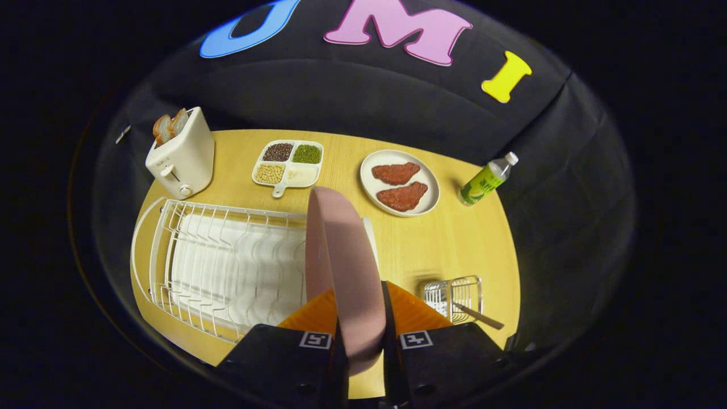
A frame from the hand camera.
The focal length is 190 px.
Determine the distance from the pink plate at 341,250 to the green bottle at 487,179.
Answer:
41.3 cm
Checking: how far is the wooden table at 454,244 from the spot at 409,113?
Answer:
46.5 cm
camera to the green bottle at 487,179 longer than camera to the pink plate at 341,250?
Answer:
yes
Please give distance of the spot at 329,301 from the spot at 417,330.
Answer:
6.1 cm
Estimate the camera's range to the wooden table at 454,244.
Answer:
37.5 cm
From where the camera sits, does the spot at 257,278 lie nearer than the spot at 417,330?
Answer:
no
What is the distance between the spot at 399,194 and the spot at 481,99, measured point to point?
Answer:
51.9 cm
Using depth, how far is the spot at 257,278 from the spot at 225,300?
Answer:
8.6 cm
